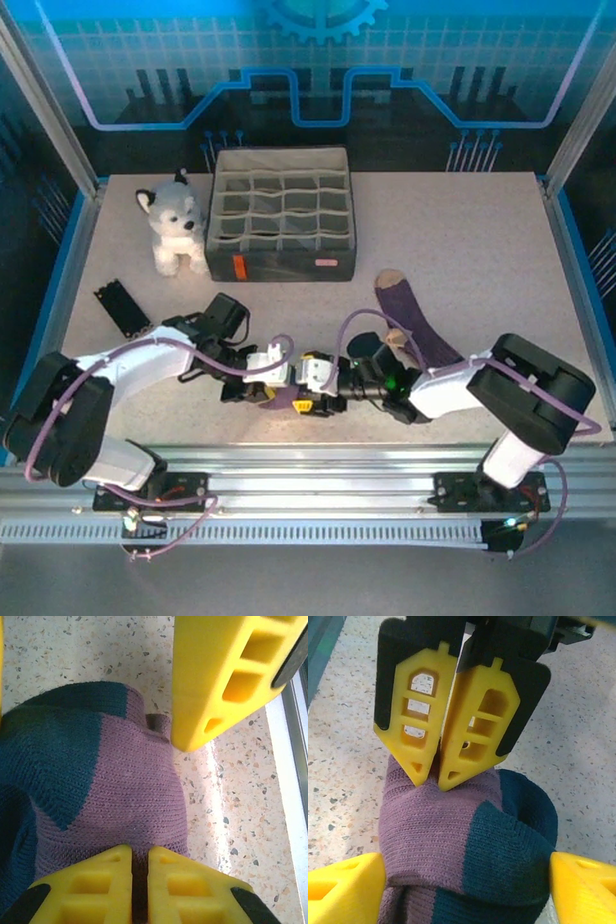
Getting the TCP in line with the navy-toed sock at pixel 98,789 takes 0.01 m to the left and 0.03 m up.
